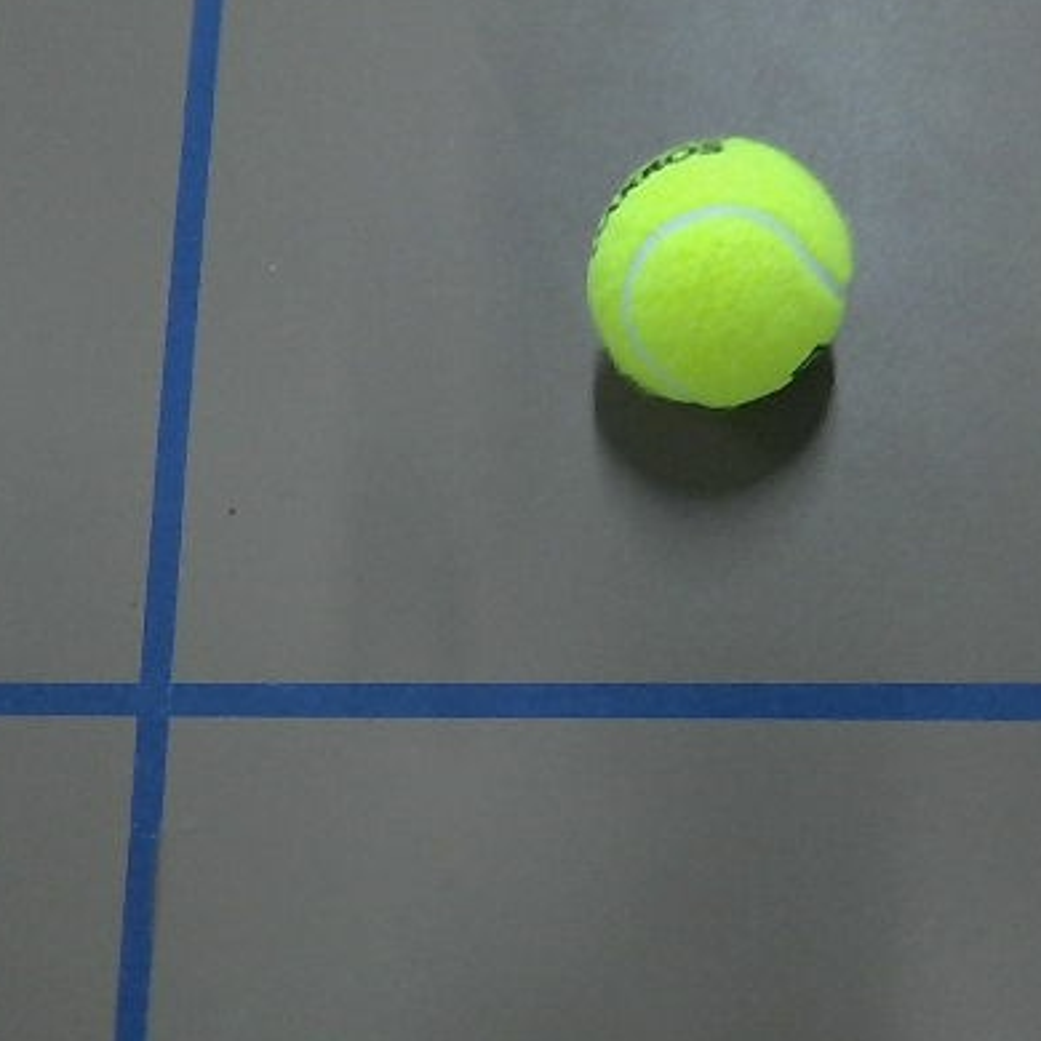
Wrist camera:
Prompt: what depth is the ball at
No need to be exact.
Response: about 12 inches

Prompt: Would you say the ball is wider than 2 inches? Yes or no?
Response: yes

